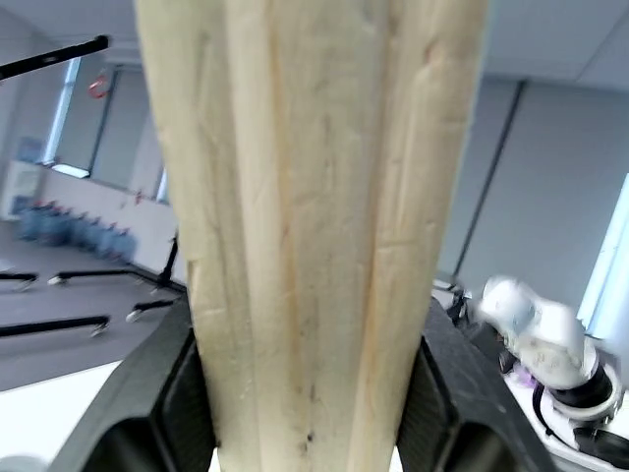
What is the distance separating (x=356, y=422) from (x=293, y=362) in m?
0.022

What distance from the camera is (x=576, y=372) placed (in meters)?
0.329

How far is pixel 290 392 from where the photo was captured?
0.064m

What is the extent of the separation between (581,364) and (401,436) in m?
0.379

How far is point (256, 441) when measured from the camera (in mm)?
70

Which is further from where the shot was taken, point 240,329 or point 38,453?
point 38,453

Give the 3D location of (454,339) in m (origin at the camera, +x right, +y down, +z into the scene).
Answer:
(0.030, 0.018, 0.064)

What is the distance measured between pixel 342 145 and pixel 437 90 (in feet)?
0.053

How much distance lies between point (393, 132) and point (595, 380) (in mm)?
456

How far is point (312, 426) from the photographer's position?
0.221 feet

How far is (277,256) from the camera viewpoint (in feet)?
0.176

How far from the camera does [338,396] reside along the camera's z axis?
6.5 cm

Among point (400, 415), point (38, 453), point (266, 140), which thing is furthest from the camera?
point (38, 453)

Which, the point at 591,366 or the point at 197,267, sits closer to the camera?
the point at 197,267

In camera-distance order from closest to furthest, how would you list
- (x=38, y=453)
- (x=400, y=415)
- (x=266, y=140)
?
1. (x=266, y=140)
2. (x=400, y=415)
3. (x=38, y=453)

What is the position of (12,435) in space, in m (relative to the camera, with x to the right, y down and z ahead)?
(-0.327, 0.192, 0.312)

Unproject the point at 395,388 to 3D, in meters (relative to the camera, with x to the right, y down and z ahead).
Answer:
(0.018, 0.029, 0.066)

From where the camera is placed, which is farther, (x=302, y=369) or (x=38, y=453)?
(x=38, y=453)

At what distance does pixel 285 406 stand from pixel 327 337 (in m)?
0.020

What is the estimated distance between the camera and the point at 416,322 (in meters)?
0.061

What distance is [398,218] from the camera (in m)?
0.054

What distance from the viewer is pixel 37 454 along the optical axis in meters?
0.302

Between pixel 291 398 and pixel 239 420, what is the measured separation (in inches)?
0.53
